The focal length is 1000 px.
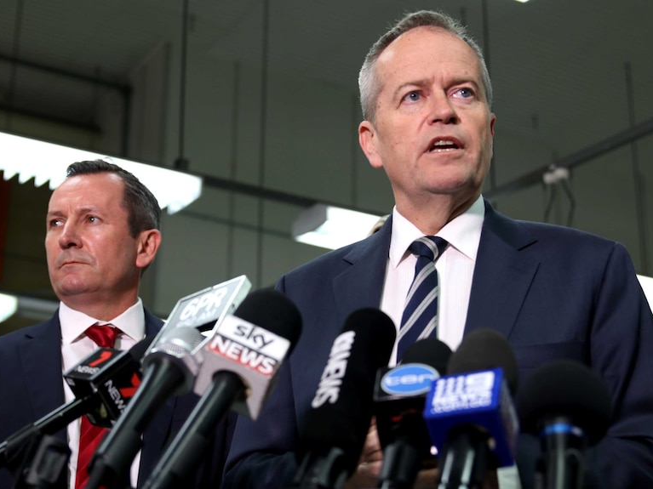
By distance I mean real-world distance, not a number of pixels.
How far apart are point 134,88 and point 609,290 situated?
24.5 feet

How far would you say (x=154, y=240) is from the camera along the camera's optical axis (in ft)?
8.76

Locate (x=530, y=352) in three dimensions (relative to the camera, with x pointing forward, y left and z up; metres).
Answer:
(1.54, -0.31, -0.17)

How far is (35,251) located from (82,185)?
6.93 meters

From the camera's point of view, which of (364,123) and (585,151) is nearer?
(364,123)

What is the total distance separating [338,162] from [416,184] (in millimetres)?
7238

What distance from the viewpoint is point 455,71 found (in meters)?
1.85

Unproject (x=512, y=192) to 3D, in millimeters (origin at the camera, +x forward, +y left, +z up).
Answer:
(6488, -1203, 337)

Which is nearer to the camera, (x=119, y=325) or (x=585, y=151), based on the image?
(x=119, y=325)

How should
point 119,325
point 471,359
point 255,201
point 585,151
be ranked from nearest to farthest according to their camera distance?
point 471,359
point 119,325
point 585,151
point 255,201

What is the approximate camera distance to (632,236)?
9.66m

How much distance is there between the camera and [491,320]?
5.24ft

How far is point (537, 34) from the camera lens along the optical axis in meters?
7.34

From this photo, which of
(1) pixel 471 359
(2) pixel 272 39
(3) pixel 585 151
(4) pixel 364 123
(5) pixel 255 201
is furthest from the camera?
(5) pixel 255 201

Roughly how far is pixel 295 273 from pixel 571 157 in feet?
16.3

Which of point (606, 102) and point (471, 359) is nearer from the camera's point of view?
point (471, 359)

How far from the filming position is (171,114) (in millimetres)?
8351

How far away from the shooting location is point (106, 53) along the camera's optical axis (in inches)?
324

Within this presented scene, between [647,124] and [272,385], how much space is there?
5.62m

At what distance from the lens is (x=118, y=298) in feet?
8.27

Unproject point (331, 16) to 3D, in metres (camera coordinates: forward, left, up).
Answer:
(7.27, -0.04, 1.66)

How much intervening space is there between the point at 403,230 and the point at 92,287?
96 cm

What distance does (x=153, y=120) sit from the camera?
843cm
